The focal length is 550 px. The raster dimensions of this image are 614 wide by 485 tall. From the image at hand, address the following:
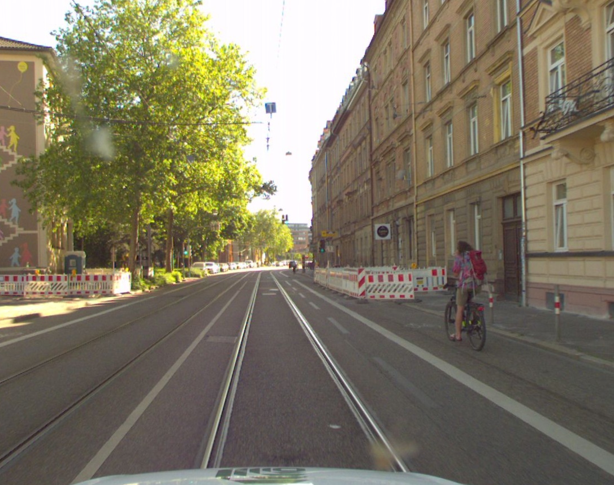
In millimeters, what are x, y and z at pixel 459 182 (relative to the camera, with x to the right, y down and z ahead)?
(5639, -2211, 21572)

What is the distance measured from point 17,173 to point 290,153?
17.5 meters

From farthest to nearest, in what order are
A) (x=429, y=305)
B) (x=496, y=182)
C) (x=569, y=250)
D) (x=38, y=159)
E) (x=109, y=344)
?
(x=38, y=159) → (x=496, y=182) → (x=429, y=305) → (x=569, y=250) → (x=109, y=344)

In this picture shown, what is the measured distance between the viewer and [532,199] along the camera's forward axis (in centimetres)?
1623

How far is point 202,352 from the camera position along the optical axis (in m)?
8.92

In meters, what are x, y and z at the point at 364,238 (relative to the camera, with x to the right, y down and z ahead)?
(4.07, -0.26, 42.03)

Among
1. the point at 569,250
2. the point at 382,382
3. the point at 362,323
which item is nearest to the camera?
the point at 382,382

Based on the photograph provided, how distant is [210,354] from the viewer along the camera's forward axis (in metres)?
8.89

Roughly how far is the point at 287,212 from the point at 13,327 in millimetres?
36120

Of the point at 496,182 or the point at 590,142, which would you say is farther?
the point at 496,182

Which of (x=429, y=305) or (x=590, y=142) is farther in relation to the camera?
(x=429, y=305)

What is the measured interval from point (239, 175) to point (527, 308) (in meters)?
25.9

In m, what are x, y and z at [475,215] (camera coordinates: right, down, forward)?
(5.92, -0.92, 20.51)

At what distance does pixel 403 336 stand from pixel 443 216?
1406 centimetres

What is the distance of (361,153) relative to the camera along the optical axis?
4292cm

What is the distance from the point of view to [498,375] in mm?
7155

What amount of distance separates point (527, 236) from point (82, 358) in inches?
510

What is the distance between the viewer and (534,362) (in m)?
8.18

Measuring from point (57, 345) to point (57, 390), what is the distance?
4077 mm

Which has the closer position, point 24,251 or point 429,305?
point 429,305

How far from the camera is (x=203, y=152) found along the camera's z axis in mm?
30055

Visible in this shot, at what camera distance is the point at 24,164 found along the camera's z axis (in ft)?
101

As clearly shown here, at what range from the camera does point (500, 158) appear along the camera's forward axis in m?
18.4
